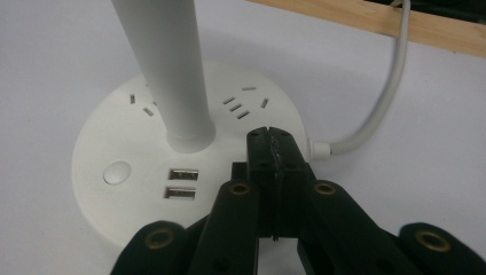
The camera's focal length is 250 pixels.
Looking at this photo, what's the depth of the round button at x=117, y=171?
Approx. 113 millimetres.

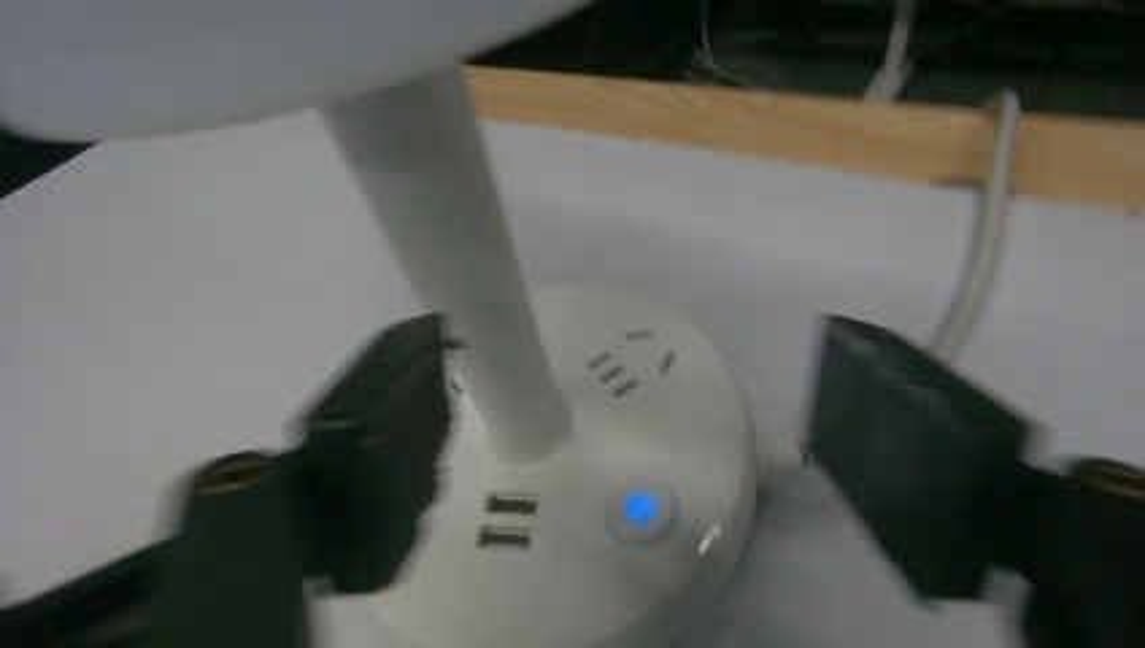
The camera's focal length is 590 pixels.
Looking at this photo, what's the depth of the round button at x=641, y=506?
Approx. 137 millimetres.

